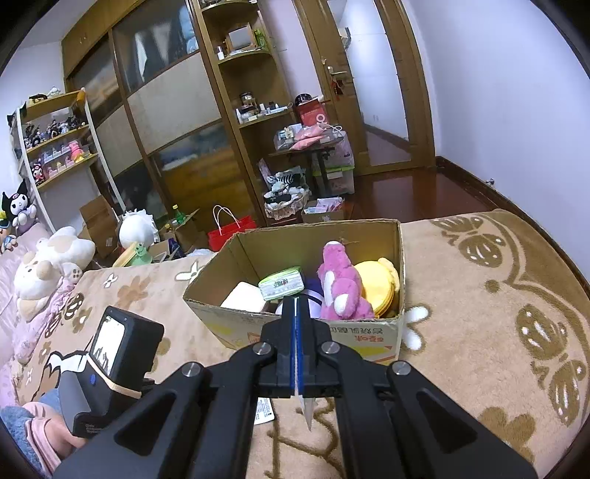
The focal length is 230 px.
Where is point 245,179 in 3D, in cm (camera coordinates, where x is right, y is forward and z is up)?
(-29.5, 133.6, 40.1)

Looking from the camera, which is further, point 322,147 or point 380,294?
point 322,147

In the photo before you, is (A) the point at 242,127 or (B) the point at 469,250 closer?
(B) the point at 469,250

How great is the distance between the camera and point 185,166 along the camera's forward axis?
1.395 metres

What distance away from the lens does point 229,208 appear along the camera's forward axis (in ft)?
5.013

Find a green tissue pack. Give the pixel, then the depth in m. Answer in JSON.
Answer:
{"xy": [280, 282], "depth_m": 0.274}

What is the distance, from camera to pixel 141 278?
1.792 ft

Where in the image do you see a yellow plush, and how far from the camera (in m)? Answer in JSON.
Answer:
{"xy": [379, 284], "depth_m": 0.248}

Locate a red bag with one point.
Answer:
(230, 233)

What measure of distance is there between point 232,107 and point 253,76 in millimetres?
329

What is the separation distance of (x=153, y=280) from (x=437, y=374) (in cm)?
63.2

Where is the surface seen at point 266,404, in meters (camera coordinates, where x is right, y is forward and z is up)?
(-0.031, 0.216, -0.185)

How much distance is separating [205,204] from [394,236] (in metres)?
1.505

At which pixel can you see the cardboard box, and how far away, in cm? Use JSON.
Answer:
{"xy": [368, 335], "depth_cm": 16.7}

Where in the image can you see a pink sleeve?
(38, 434)

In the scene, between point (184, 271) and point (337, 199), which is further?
point (337, 199)

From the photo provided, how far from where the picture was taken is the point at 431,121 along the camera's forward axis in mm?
1490

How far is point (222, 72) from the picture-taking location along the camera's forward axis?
97.3 cm

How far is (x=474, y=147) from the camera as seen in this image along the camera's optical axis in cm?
110.2

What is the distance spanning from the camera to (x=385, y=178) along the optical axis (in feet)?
5.804

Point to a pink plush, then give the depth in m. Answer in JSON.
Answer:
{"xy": [339, 287], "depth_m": 0.209}

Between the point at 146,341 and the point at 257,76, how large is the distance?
156.3 centimetres

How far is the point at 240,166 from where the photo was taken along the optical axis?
50.69 inches
